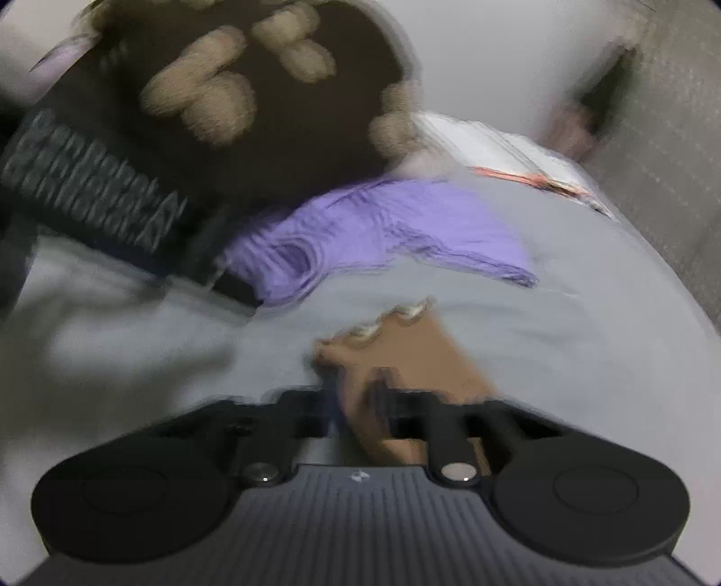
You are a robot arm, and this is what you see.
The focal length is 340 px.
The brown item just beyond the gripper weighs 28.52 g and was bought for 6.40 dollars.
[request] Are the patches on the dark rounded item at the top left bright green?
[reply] No, the patches on that dark item are tan, not bright green.
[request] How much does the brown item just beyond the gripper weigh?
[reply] The brown item weighs 28.52 g.
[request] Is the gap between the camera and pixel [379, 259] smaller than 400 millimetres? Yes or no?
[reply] Yes.
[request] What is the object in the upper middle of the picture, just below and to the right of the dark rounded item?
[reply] It is a crumpled or folded piece of purple cloth.
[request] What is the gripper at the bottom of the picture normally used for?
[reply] Grasping and picking up objects
